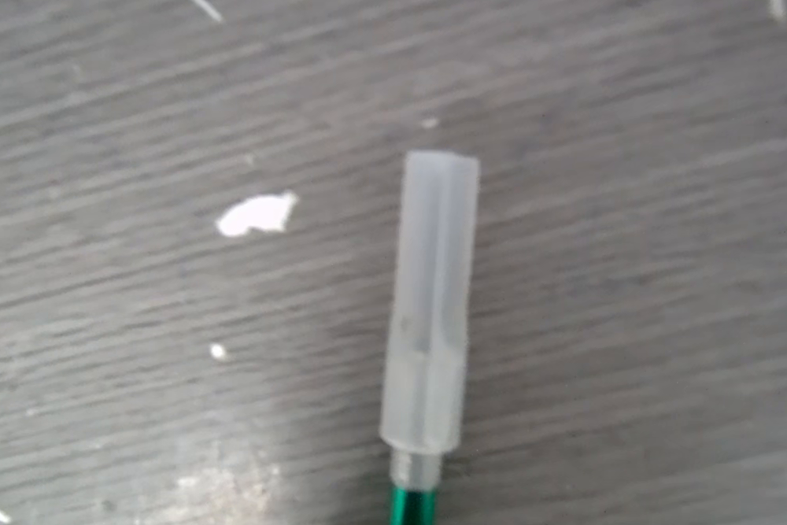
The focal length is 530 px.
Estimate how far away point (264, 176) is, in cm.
8.1
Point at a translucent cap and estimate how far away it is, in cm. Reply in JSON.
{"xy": [425, 347], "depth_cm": 8.0}
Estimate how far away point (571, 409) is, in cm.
8.6
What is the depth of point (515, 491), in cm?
8.9
